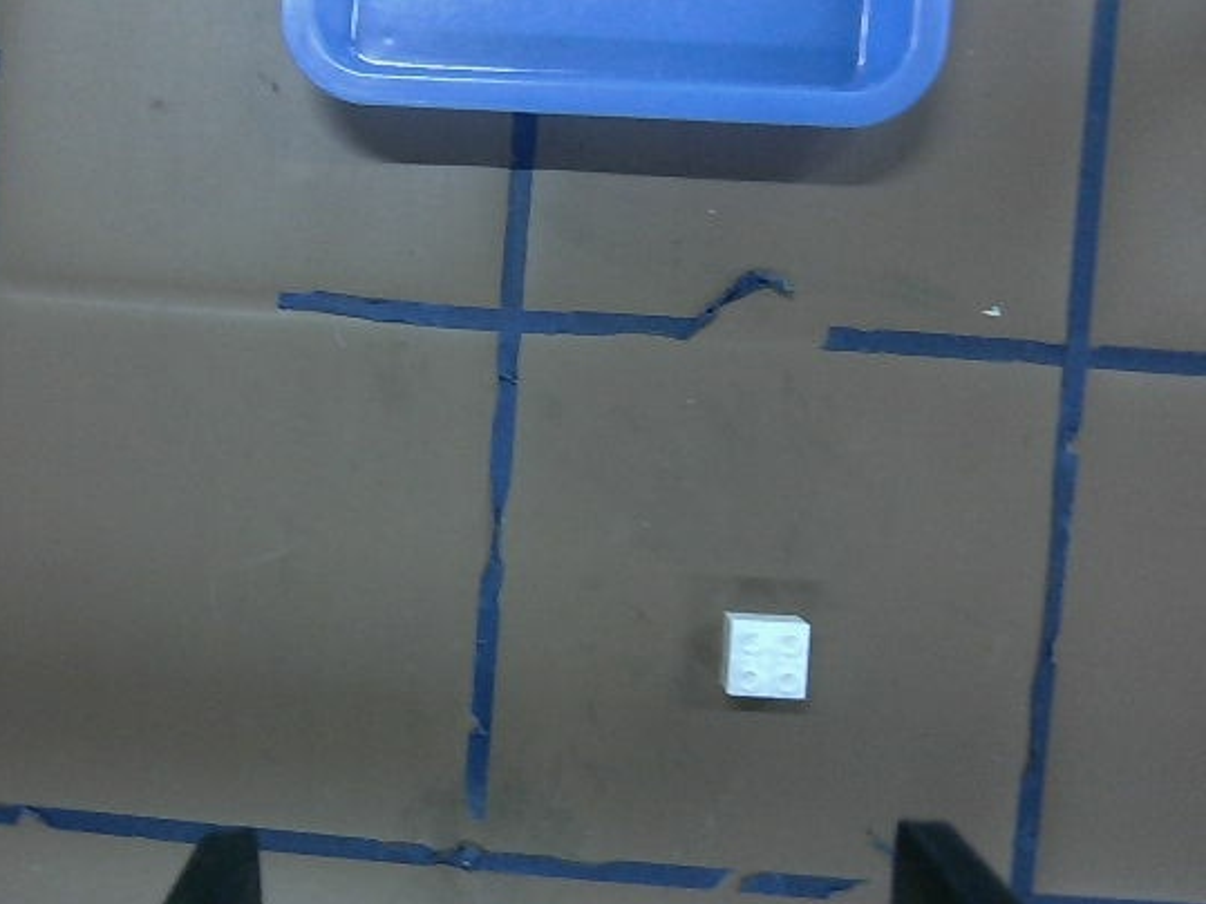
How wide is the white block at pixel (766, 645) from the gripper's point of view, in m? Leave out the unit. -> 0.034
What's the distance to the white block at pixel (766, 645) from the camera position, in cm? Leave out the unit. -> 42.9
